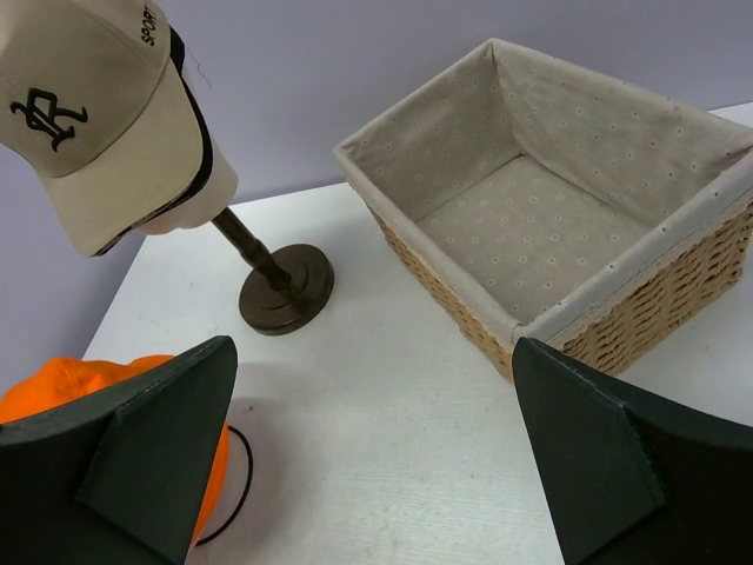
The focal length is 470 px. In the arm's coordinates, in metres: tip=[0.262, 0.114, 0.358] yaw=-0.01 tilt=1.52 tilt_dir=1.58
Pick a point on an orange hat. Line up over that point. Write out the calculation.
Orange hat: pixel (64, 381)
Where the gripper would land: (530, 524)
Offset right in the image ≈ -0.344 m
Offset up in the image ≈ 0.097 m
Image right, in the arm's axes = (cos(yaw), sin(yaw)) = (cos(-0.01), sin(-0.01)) = (1.000, -0.010)
Image up, in the arm's axes = (-sin(yaw), cos(yaw)) = (0.010, 1.000)
Move = offset right × image right + offset up × image up = -0.344 × (1.000, -0.010) + 0.097 × (0.010, 1.000) = (-0.343, 0.100) m
Goal = tip + move = (0.262, 0.114) + (-0.343, 0.100) = (-0.081, 0.214) m
Length of the move = √((-0.343)² + 0.100²) = 0.357 m
Already lined up (within 0.02 m)? 0.357 ≥ 0.02, so no
